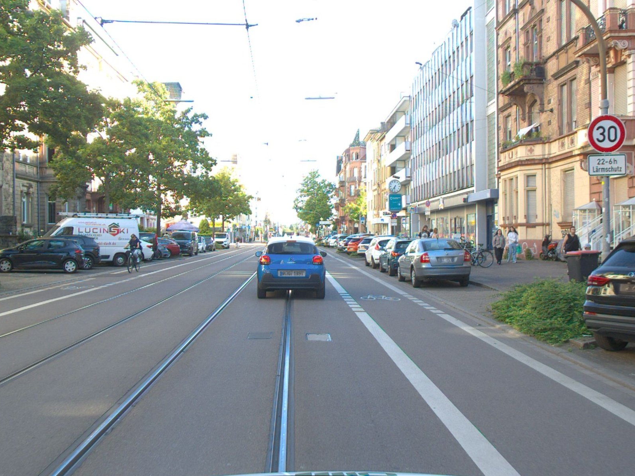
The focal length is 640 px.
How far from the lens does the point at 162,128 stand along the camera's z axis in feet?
157

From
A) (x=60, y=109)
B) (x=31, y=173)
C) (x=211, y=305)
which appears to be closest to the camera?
(x=211, y=305)

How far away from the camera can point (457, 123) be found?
49.2m

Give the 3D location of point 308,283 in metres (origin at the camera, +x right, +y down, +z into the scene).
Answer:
(-0.21, 1.01, 15.15)

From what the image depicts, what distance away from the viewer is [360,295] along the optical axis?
16886mm

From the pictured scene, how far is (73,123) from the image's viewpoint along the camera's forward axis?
22.5 m

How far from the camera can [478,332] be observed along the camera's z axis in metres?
10.8

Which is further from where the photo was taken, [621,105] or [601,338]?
[621,105]

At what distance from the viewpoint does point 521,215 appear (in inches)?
1269

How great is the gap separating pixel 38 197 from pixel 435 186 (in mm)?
32416

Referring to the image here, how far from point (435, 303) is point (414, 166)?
5272 centimetres

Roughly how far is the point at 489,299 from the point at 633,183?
37.7 ft

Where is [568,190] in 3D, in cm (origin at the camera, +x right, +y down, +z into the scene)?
(1162, -211, 2973)

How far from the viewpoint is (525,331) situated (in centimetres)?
1063

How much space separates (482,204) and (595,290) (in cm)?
3668

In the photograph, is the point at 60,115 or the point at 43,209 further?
the point at 43,209

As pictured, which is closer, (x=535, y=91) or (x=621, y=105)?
(x=621, y=105)

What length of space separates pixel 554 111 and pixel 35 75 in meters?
23.0

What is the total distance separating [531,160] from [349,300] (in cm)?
1933

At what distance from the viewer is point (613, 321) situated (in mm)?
8089

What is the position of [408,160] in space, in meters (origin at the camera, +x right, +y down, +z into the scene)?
(10.43, -8.50, 73.26)

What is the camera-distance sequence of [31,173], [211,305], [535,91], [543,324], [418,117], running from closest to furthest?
[543,324]
[211,305]
[535,91]
[31,173]
[418,117]

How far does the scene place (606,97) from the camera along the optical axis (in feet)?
83.9
